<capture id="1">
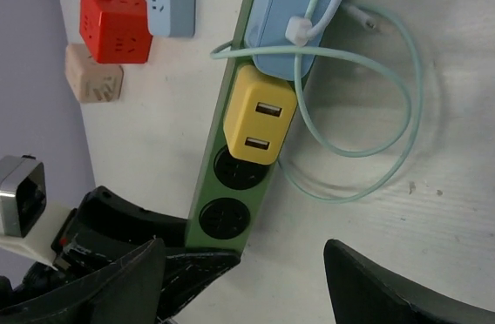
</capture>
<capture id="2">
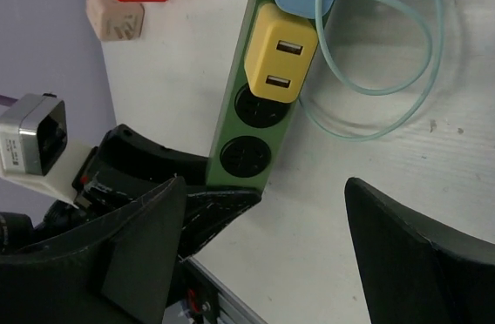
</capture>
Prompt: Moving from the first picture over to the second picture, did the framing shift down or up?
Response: down

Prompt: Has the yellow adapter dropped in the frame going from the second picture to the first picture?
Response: yes

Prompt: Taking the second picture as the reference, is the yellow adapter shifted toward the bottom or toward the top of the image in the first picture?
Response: toward the bottom

